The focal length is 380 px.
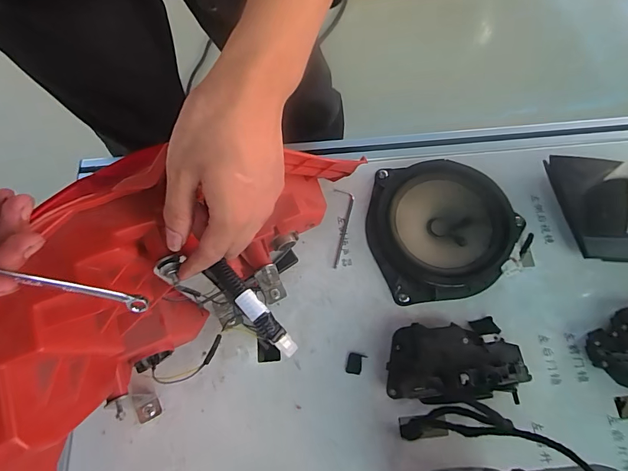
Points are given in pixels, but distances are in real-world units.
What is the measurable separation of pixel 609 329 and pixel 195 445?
46.6cm

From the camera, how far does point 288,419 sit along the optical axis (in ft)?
1.347

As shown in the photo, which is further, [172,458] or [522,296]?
[522,296]

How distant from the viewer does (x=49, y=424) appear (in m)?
0.249

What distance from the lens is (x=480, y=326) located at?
44.3cm

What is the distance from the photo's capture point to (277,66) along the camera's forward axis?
0.737 ft

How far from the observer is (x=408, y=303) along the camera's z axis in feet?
1.487

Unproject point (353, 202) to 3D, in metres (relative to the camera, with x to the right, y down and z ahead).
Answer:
(0.052, -0.043, 0.505)

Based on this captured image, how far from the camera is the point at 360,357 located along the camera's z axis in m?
0.430

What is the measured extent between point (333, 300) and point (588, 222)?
11.98 inches

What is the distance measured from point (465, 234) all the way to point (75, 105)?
495 millimetres

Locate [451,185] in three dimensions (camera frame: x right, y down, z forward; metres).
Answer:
(0.172, -0.062, 0.481)

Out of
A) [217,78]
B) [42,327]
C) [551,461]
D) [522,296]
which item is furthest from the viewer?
[522,296]

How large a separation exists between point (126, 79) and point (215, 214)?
318 mm

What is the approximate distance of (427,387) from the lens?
354mm

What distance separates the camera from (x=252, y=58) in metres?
0.218

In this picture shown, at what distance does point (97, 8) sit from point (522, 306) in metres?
0.562

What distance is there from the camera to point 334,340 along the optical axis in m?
0.439

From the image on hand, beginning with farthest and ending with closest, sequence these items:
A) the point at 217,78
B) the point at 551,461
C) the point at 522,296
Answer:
the point at 522,296 > the point at 551,461 > the point at 217,78

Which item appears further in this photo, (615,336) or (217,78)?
(615,336)

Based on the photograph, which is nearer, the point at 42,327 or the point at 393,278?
the point at 42,327

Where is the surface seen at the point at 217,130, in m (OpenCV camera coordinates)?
(-0.056, -0.061, 0.222)

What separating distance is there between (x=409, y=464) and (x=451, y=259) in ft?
0.739
